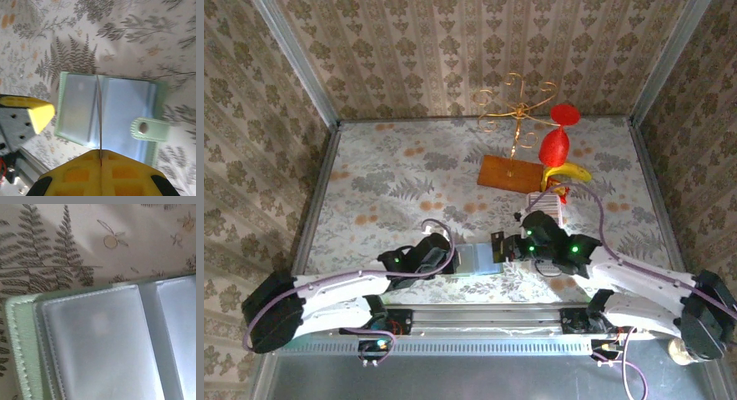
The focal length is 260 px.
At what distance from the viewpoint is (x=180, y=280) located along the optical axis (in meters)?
0.159

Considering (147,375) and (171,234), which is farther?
(171,234)

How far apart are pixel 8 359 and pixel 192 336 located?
0.104 metres

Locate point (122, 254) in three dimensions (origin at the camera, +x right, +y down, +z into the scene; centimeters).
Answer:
(1.4, -2.7, 15.6)

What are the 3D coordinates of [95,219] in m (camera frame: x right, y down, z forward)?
(-0.001, -0.046, 0.152)

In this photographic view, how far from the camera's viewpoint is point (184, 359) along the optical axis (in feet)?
0.491

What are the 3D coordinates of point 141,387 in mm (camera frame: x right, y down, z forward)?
(22, 45, 133)

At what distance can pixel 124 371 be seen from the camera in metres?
0.130

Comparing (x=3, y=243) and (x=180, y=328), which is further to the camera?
(x=180, y=328)

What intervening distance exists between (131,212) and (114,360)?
3.58 inches

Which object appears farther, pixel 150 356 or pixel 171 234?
pixel 171 234

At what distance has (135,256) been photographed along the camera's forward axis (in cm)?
16.0

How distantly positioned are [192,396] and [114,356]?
0.059m

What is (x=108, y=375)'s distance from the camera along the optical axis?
0.125 meters

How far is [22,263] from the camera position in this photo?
0.131 meters

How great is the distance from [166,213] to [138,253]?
38mm

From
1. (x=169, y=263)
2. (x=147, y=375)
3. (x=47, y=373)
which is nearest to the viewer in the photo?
(x=47, y=373)

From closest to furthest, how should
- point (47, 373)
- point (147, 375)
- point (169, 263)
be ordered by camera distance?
point (47, 373) < point (147, 375) < point (169, 263)

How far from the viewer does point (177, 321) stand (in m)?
0.152

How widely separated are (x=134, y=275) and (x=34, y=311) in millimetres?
68

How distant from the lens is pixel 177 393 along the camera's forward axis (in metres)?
0.144

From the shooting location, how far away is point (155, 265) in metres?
0.165
